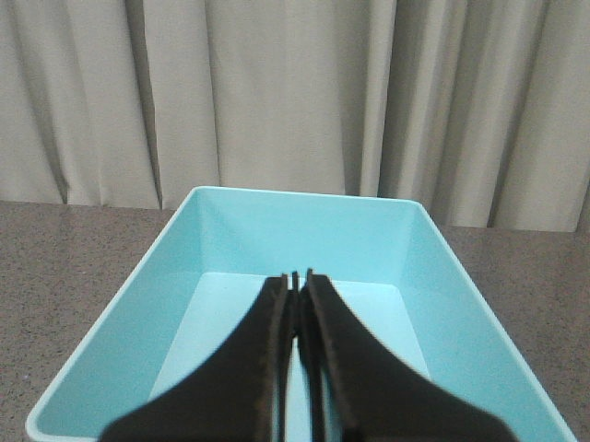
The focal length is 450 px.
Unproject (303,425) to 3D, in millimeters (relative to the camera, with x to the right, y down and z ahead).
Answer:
(6, 158, 320)

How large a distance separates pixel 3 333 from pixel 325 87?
44.9 centimetres

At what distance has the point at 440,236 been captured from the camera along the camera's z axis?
39.4 cm

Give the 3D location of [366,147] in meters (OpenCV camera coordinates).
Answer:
(0.102, -0.076, 0.650)

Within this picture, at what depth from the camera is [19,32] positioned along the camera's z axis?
59.8cm

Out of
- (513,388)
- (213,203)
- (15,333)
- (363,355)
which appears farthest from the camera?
(213,203)

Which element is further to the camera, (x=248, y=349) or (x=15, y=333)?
(x=15, y=333)

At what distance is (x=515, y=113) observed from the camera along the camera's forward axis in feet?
2.130

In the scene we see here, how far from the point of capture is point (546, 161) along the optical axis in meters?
0.659

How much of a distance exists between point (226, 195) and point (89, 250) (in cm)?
20.1

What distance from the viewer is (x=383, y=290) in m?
0.493

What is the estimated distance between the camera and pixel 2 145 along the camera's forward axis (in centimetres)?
64.5

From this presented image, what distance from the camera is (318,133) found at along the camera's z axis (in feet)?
2.059

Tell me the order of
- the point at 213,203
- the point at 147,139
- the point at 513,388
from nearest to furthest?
the point at 513,388
the point at 213,203
the point at 147,139

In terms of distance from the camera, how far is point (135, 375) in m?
0.307

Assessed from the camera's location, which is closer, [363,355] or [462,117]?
[363,355]

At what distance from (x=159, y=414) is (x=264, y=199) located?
0.413 meters

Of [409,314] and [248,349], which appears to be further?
[409,314]

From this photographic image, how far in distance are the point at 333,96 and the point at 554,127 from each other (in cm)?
31.4

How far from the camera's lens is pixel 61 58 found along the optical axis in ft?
1.972

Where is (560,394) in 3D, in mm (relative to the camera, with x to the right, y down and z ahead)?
(215, 157, 369)

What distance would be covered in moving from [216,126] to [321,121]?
14.8 cm

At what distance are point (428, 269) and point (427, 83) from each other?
0.311 metres
